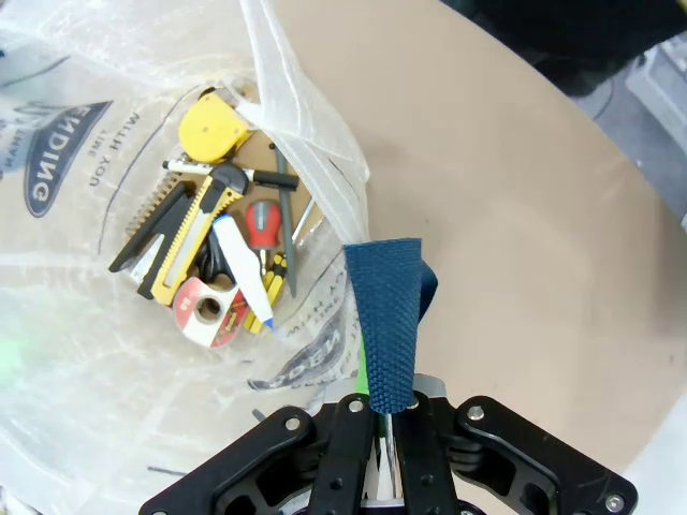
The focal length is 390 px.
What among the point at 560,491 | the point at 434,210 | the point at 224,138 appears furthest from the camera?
the point at 434,210

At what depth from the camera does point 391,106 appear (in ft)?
1.168

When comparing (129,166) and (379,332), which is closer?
(379,332)

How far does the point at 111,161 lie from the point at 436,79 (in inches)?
13.72

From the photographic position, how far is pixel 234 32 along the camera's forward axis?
346 mm

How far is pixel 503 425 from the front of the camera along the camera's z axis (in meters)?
0.092

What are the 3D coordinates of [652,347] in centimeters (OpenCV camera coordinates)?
(40.5, 10.8, 38.9)

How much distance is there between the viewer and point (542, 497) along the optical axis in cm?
7.5

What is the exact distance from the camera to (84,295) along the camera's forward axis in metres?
0.344

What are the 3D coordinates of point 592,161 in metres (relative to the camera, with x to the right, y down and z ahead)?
(0.275, -0.115, 0.361)

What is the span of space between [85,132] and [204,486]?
41.0 cm

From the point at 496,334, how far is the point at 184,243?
0.321 m

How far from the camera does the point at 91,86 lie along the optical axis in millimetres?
331

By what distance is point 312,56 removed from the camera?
349 millimetres

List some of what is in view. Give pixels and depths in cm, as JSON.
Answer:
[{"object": "yellow tape measure", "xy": [210, 129], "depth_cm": 31.3}]

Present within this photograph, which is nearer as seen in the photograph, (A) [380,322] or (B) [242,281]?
(A) [380,322]

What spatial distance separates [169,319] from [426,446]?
322mm

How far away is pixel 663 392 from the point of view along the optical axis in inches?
15.70
